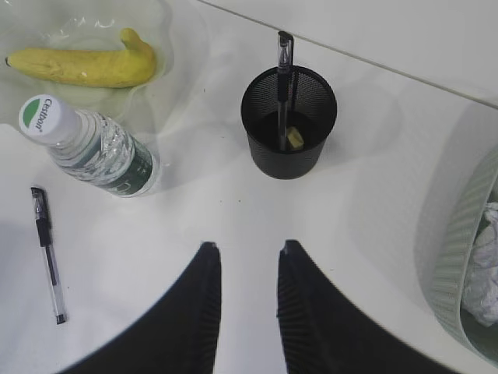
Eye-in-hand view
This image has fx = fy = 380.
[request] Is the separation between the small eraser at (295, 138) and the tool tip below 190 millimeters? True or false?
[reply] False.
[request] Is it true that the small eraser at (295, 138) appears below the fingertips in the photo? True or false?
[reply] False.
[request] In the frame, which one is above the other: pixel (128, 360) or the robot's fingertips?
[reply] The robot's fingertips.
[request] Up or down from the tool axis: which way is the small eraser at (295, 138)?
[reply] Down.
